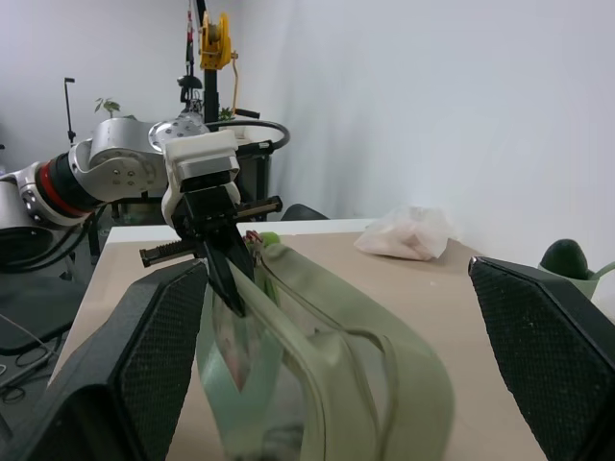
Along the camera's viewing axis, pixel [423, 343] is 19.0cm out.
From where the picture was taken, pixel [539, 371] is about 7.3cm away.
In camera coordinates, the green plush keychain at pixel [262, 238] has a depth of 29.7cm.
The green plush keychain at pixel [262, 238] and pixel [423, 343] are 15.0cm apart.
